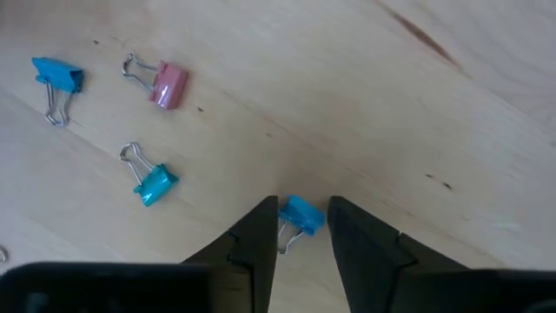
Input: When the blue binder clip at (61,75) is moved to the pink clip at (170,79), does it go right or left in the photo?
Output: right
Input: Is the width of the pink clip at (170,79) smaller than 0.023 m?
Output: yes
